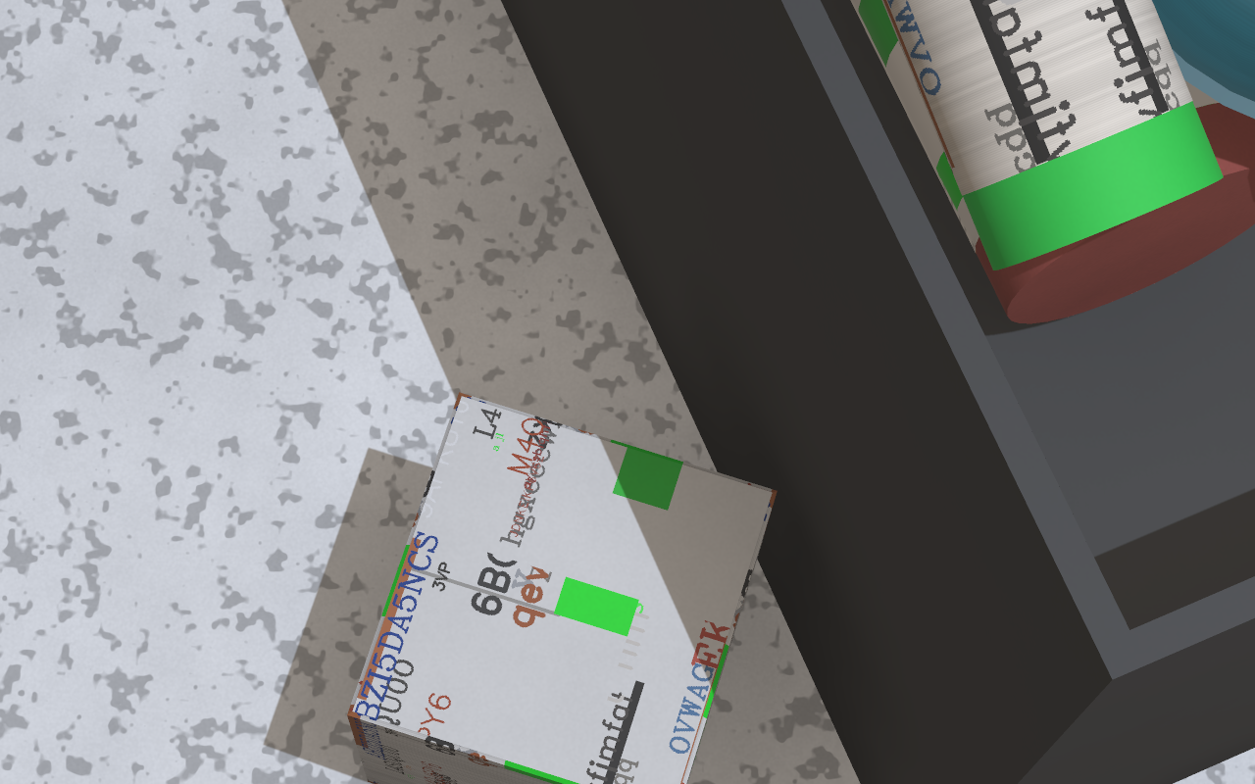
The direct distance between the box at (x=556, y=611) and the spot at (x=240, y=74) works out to 17cm.
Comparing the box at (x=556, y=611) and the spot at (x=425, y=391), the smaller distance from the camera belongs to the box at (x=556, y=611).
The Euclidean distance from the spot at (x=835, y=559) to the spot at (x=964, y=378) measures 14cm.
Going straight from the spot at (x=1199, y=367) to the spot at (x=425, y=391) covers 17cm.
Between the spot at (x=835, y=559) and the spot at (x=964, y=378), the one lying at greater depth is the spot at (x=835, y=559).
